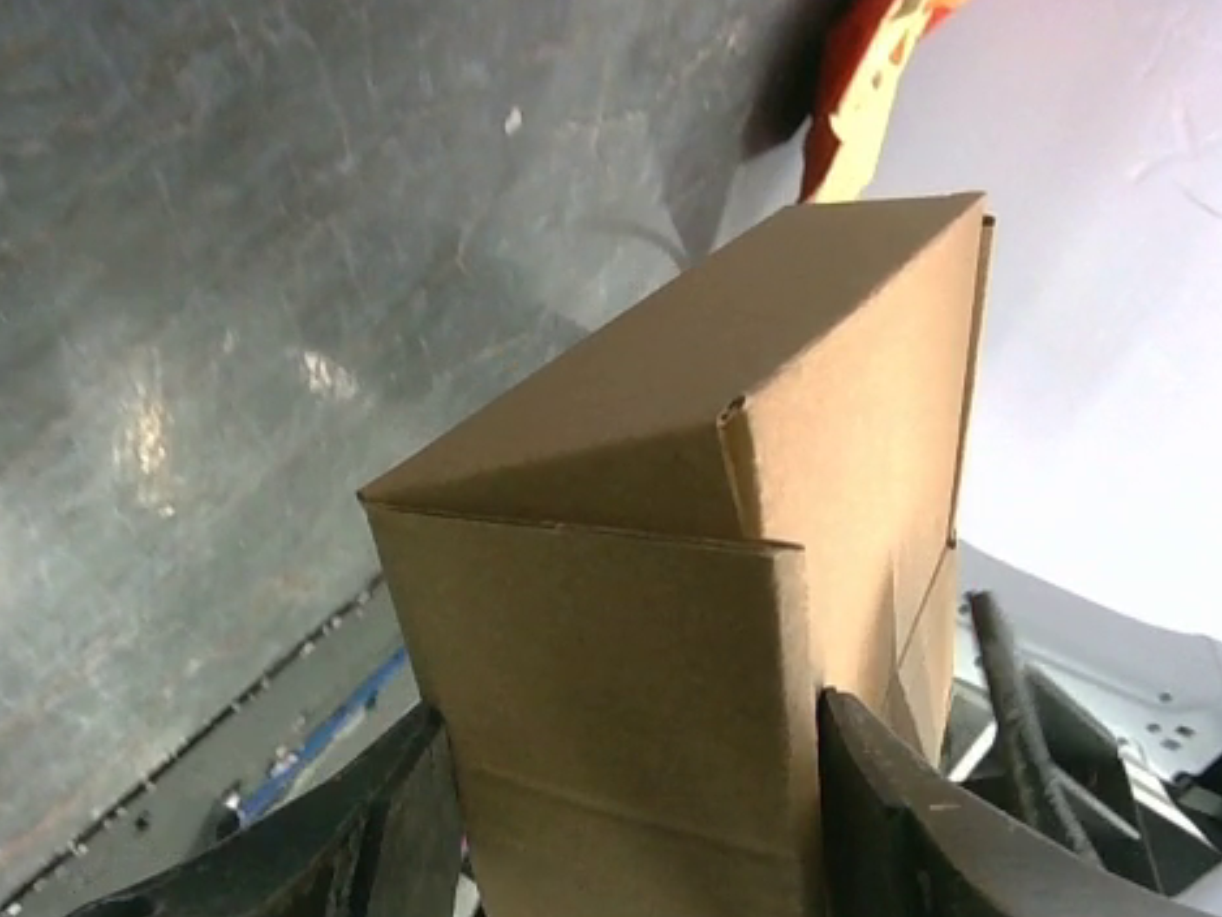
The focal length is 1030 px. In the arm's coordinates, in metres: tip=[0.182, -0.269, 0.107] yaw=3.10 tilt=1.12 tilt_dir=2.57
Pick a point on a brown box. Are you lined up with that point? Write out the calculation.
Brown box: pixel (686, 532)
Going straight down, the gripper lands at: (75, 385)
Gap right in the image ≈ 0.012 m
Gap up in the image ≈ 0.052 m, after correcting for the viewing angle (in raw pixels, the point is below the landing spot)
Image right, in the arm's axes = (cos(yaw), sin(yaw)) = (cos(3.10), sin(3.10)) = (-0.999, 0.042)
Image up, in the arm's axes = (-sin(yaw), cos(yaw)) = (-0.042, -0.999)
Move = gap right × image right + gap up × image up = 0.012 × (-0.999, 0.042) + 0.052 × (-0.042, -0.999) = (-0.014, -0.051) m
Target = tip + move = (0.182, -0.269) + (-0.014, -0.051) = (0.168, -0.320) m
Distance to move = √((-0.014)² + (-0.051)²) = 0.053 m
Lined up (within 0.02 m)? 0.053 ≥ 0.02, so no
